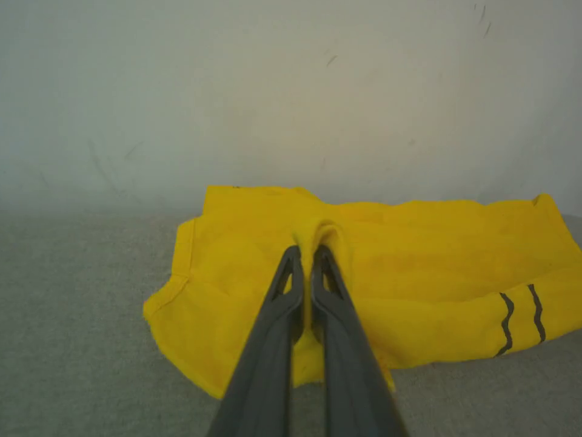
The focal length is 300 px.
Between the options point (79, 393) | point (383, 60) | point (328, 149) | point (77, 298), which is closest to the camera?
point (79, 393)

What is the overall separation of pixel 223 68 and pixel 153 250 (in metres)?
0.199

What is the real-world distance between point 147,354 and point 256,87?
0.277 metres

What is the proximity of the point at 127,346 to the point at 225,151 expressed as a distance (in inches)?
10.04

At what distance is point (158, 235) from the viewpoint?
9.76 inches

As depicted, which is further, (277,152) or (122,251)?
(277,152)

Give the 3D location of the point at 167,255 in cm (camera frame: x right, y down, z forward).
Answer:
(-9.4, 2.9, 23.3)

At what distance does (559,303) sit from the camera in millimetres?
212

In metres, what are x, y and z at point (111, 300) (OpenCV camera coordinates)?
(-0.113, 0.051, 0.191)

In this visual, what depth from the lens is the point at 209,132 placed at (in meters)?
0.354

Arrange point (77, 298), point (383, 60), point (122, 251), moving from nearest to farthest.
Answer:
point (77, 298) < point (122, 251) < point (383, 60)

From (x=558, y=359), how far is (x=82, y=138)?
502 millimetres

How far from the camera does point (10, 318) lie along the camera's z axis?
17.0 cm

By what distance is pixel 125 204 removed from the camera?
39.2 centimetres

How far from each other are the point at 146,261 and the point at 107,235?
0.144 ft

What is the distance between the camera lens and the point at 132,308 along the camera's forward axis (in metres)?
0.189

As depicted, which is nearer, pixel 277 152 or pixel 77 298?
pixel 77 298

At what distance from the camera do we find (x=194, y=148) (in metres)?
0.363

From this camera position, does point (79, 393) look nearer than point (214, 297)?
Yes

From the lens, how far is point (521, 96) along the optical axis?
39.4cm

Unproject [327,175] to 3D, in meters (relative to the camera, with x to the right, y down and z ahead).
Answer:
(0.052, -0.061, 0.422)

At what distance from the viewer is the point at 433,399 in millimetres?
172

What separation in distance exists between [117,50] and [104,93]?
0.150 feet
